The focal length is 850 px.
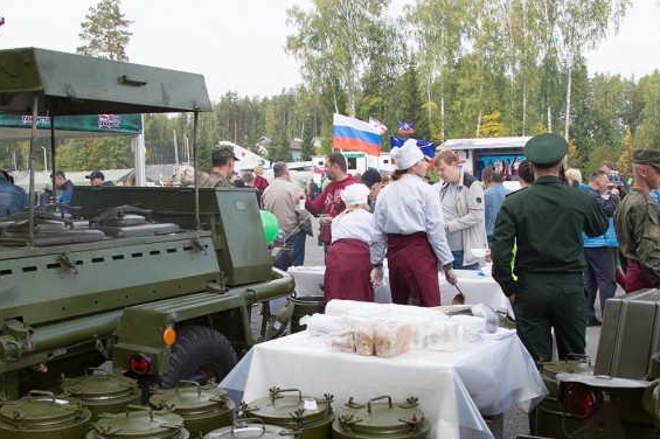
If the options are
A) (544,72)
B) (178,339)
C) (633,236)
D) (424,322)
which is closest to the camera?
(424,322)

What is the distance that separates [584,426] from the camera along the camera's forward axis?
325 centimetres

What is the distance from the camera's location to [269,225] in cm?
808

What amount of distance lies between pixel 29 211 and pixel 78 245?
1.19 ft

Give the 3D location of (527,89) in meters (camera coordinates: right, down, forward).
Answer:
(10.32, -6.78, 45.04)

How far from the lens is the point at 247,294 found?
5951mm

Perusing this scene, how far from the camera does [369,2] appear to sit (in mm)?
44689

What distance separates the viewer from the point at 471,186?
901 cm

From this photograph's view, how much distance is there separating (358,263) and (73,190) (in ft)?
8.00

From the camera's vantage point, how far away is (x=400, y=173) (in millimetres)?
6421

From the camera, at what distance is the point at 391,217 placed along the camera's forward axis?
6.16 metres

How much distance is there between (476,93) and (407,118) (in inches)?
160

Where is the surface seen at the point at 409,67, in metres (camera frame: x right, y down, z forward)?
(4.00, -7.65, 43.41)

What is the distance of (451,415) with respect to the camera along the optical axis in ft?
12.7

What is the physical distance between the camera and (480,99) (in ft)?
145

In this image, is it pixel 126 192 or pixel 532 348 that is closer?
pixel 532 348

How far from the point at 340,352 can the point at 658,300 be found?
5.08 feet

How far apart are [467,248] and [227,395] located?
5.04 m

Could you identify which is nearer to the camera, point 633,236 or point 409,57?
point 633,236

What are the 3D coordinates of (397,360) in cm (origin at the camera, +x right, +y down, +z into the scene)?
(33, 68, 408)

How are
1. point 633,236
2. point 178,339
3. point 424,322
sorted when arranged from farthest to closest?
point 633,236
point 178,339
point 424,322

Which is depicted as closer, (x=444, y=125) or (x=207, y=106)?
(x=207, y=106)

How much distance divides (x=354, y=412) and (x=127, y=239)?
6.80 feet
